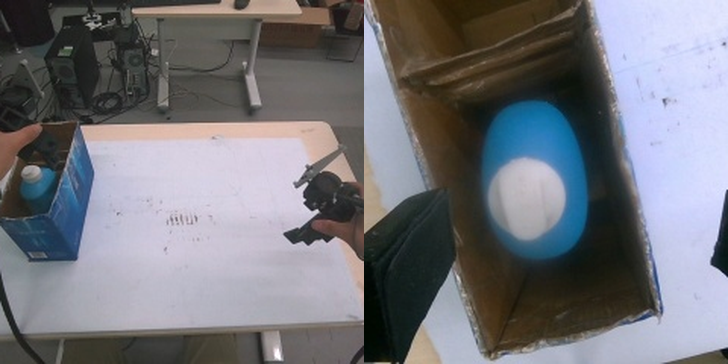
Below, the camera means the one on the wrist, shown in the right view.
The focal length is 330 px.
In camera coordinates, the white round cap at pixel (534, 189) has a depth of 5.1 inches.
Edge to edge, the white round cap at pixel (534, 189) spans 1.3 inches.
